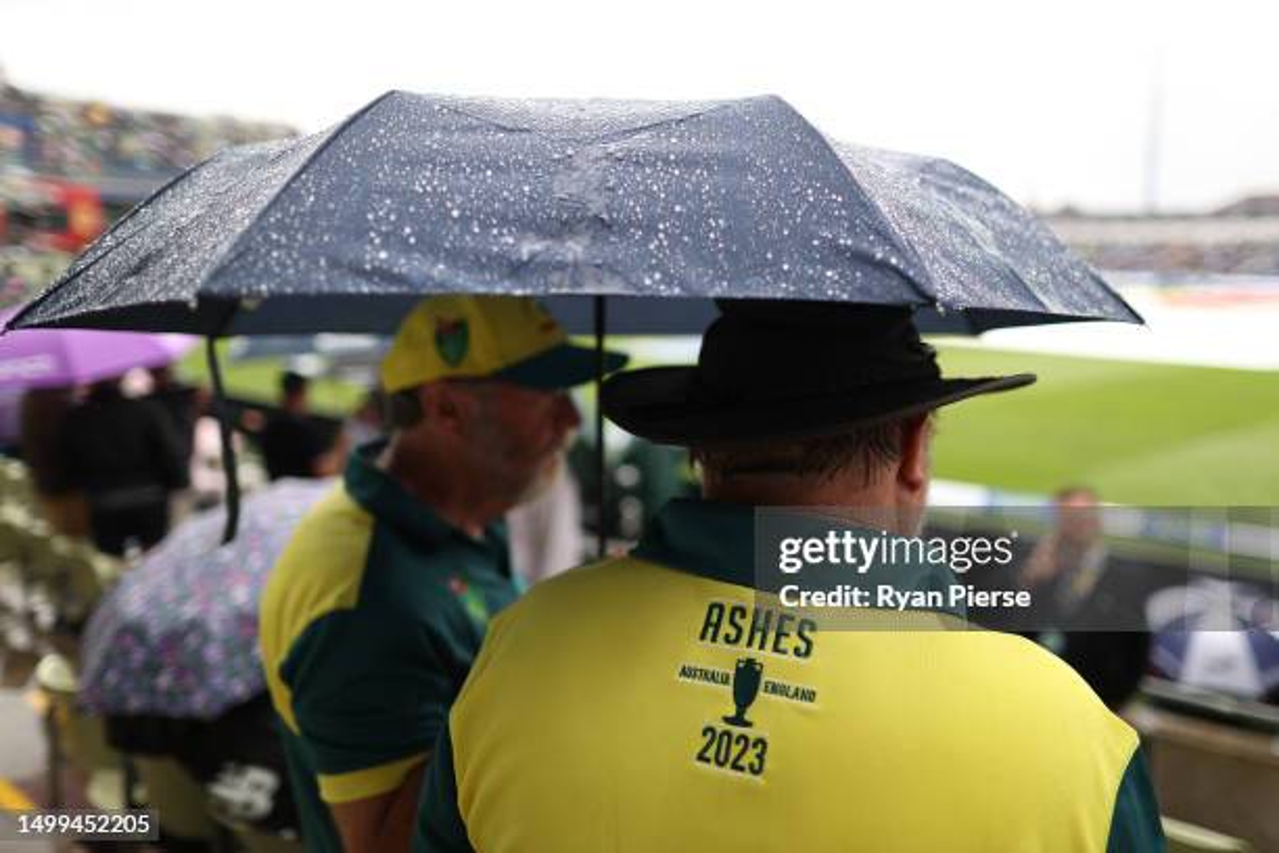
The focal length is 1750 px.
What's your best estimate of how long the black wide-brim hat near (791, 379) is? A rough figure will do. Write numbers in words.
thirty-two centimetres
Can you tell how far the black wide-brim hat near (791, 379) is from the camera? A rough figure will do. Write numbers in words.
one hundred twenty-nine centimetres
